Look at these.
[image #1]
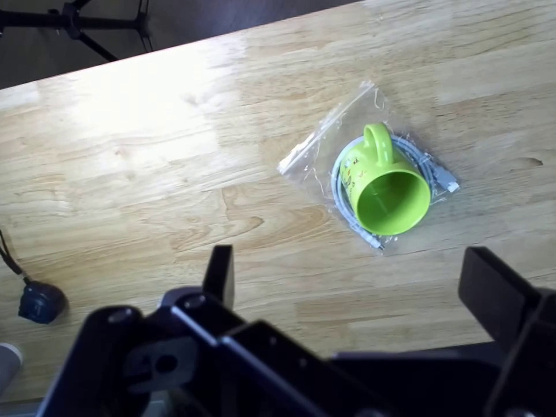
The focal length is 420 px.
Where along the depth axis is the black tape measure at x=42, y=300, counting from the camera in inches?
The camera is 25.3 inches from the black tape measure at x=42, y=300.
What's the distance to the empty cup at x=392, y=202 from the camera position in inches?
Roughly 21.4 inches.
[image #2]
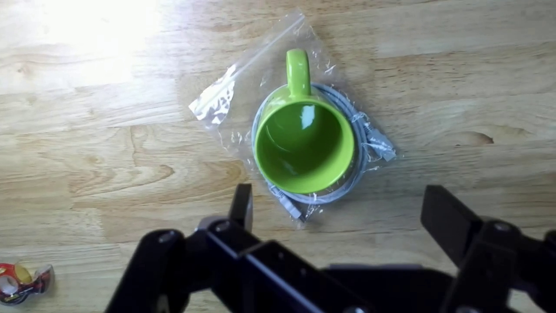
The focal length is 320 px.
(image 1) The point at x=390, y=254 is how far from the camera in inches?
It's roughly 24.2 inches from the lens.
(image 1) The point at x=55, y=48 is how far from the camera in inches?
Close to 48.3 inches.
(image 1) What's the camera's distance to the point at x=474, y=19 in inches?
Close to 19.5 inches.
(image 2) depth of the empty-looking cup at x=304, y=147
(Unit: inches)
Looks like 14.3 inches.
